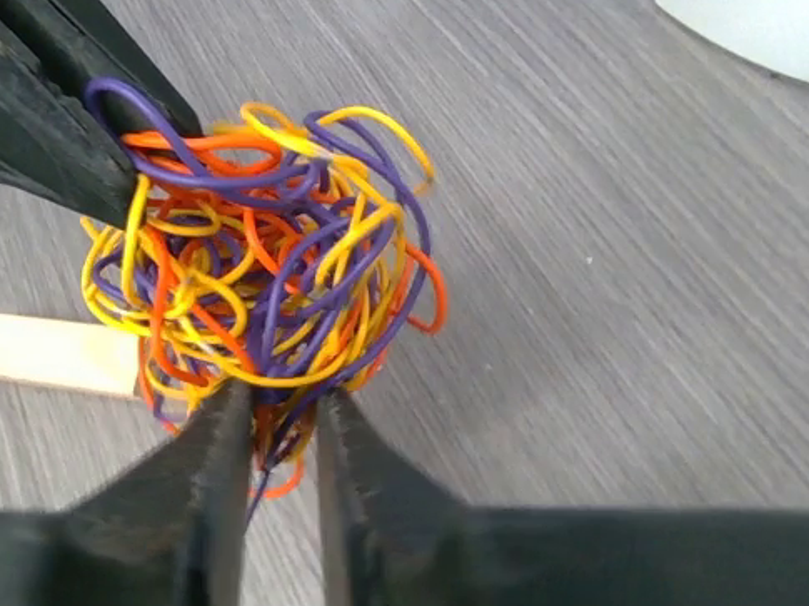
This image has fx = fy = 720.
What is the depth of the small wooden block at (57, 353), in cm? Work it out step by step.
Real size ~ 2.5 cm
Edge pixels: (53, 385), (62, 321)
Size in pixels = sqrt((62 - 53)**2 + (385 - 321)**2) = 65 px
Depth = focal length * real size / size in pixels = 720 * 2.5 / 65 = 27.7 cm
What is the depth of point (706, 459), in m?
0.208
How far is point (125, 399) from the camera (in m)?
0.273
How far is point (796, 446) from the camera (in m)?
0.202
